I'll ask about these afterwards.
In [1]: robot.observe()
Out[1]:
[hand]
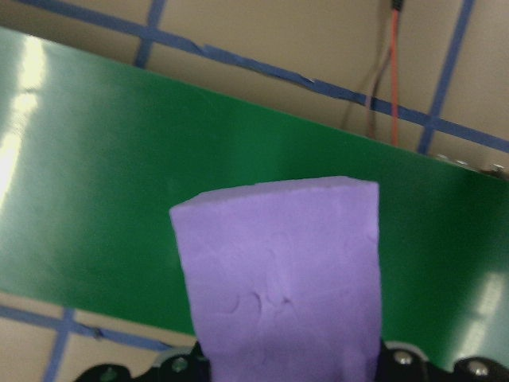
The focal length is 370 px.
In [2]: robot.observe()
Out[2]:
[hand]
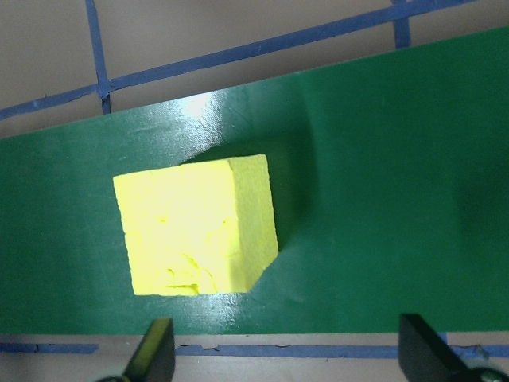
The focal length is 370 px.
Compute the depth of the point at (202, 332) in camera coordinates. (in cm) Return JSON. {"estimate_cm": 23.4}
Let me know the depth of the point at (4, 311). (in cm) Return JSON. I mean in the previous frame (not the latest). {"estimate_cm": 29.6}
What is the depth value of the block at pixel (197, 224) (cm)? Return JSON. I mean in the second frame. {"estimate_cm": 16.2}
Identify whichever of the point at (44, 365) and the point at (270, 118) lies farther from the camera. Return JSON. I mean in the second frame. {"estimate": "point at (44, 365)"}
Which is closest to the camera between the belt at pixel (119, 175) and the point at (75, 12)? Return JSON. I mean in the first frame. {"estimate": "belt at pixel (119, 175)"}
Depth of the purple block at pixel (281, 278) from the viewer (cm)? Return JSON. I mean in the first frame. {"estimate_cm": 11.6}
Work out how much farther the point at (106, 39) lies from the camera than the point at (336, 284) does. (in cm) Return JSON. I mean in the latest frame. {"estimate_cm": 10.5}
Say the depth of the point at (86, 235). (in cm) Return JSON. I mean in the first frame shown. {"estimate_cm": 23.0}
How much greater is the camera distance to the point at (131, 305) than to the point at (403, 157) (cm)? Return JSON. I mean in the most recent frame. {"estimate_cm": 5.8}
